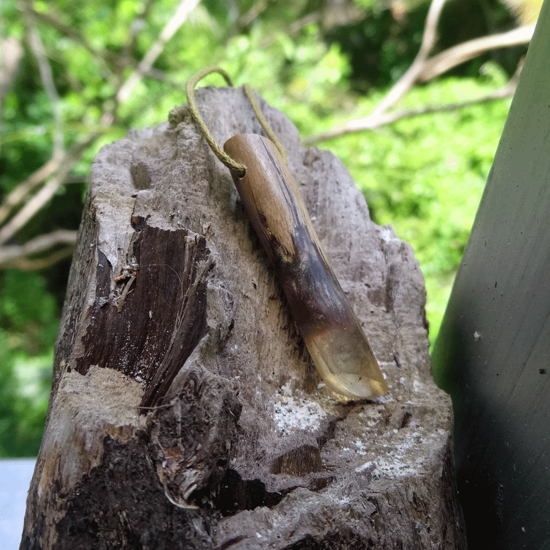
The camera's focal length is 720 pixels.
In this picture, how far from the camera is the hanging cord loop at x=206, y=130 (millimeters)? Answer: 155
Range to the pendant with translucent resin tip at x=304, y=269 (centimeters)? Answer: 14.7
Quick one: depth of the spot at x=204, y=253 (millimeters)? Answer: 139
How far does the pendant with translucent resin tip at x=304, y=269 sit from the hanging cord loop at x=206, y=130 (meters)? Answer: 0.037
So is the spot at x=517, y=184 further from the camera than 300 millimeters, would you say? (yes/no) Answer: no
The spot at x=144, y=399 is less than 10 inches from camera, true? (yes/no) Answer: yes
